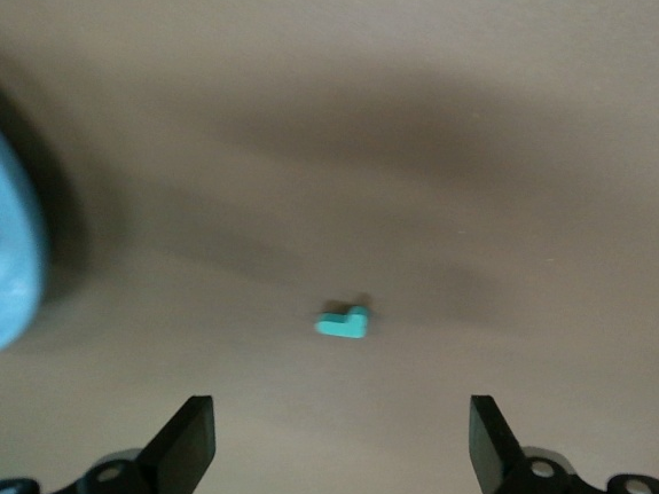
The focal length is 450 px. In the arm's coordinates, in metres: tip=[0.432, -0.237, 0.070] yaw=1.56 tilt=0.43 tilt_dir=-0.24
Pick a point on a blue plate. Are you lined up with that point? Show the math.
Blue plate: at (24, 247)
Spot straight below the gripper: (364, 284)
Offset right in the picture ≈ -0.156 m
Offset up in the picture ≈ 0.032 m
Picture right, in the arm's axes = (cos(yaw), sin(yaw)) = (cos(1.56), sin(1.56)) = (0.011, 1.000)
Picture up, in the arm's axes = (-sin(yaw), cos(yaw)) = (-1.000, 0.011)
Move = offset right * picture right + offset up * picture up = -0.156 * (0.011, 1.000) + 0.032 * (-1.000, 0.011) = (-0.034, -0.156) m
New position = tip + move = (0.432, -0.237) + (-0.034, -0.156) = (0.398, -0.393) m
Distance to move = sqrt((-0.034)^2 + (-0.156)^2) = 0.160 m
Lined up (within 0.02 m)? 0.160 >= 0.02, so no
